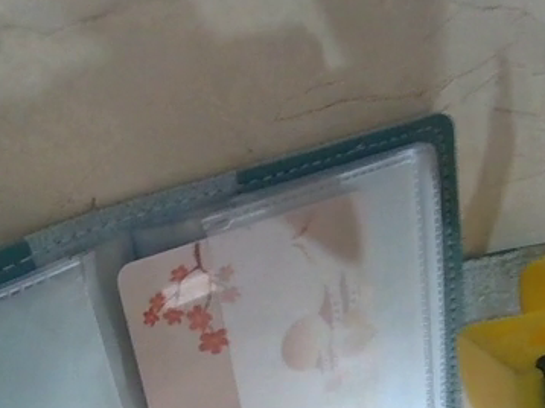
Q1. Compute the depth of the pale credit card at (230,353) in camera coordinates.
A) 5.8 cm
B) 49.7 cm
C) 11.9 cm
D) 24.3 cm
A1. C) 11.9 cm

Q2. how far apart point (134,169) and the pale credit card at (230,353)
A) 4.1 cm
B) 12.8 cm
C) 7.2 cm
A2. A) 4.1 cm

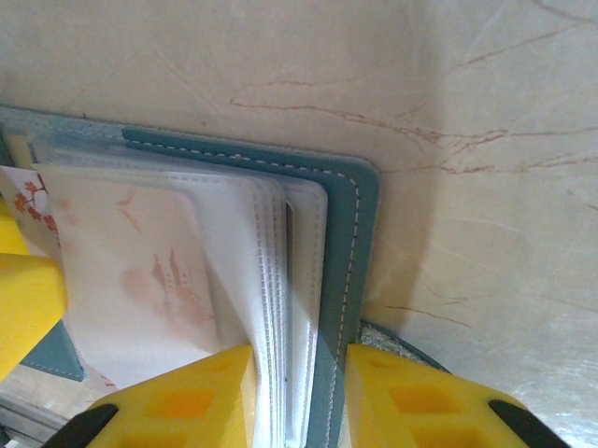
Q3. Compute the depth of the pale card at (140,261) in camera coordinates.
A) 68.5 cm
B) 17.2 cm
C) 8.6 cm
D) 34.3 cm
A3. C) 8.6 cm

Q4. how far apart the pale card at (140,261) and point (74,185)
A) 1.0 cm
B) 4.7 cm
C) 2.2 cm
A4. C) 2.2 cm

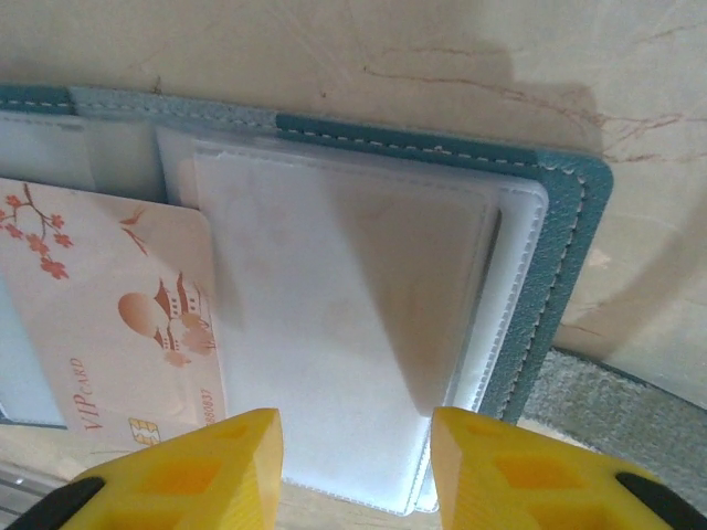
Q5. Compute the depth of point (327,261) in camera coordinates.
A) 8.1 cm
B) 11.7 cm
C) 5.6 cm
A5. A) 8.1 cm

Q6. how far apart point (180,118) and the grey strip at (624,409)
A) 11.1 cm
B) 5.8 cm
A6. A) 11.1 cm

